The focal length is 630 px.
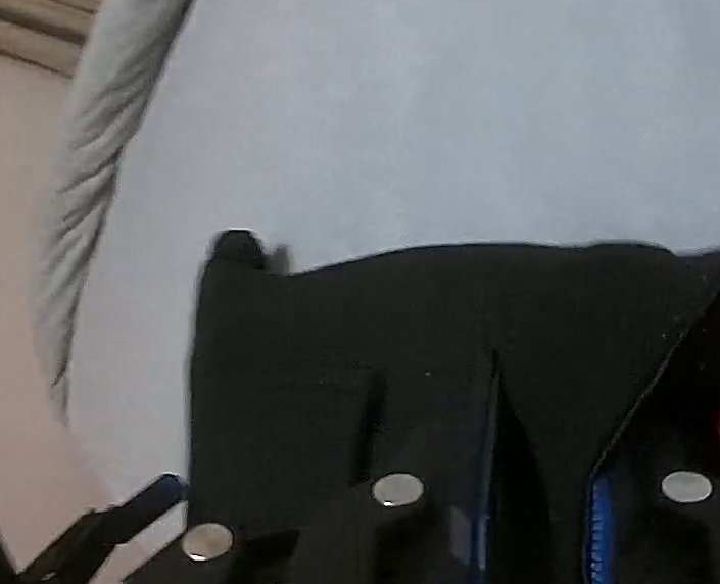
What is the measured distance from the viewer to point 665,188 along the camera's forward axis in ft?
0.523

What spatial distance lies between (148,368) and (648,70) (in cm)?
52.3

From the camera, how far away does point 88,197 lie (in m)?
0.821

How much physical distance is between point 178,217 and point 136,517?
32.8 cm

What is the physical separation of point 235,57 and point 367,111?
0.880 ft

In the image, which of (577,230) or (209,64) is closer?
(577,230)

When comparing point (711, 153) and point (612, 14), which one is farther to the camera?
point (612, 14)

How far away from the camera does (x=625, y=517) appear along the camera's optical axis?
75 millimetres

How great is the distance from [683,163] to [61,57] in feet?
5.307

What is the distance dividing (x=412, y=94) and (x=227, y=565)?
24.4 centimetres

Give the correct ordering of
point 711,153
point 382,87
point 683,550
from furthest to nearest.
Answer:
point 382,87 > point 711,153 > point 683,550

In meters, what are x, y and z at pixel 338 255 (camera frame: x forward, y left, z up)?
(0.311, 0.011, 0.018)

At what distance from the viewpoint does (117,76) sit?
0.742 m

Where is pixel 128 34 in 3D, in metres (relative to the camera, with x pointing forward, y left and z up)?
(0.719, 0.314, 0.307)

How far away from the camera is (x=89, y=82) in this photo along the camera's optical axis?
748 millimetres

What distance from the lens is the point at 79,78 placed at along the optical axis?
761 millimetres

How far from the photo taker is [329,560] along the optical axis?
0.071 m

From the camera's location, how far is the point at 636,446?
0.085m

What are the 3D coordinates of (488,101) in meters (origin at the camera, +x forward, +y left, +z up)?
(0.231, -0.048, 0.073)

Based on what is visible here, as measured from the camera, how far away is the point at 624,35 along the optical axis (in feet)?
0.582

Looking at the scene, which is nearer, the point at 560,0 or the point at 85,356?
the point at 560,0

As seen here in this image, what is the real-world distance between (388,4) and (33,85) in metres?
1.459

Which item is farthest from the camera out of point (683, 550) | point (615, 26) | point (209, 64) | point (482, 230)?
point (209, 64)
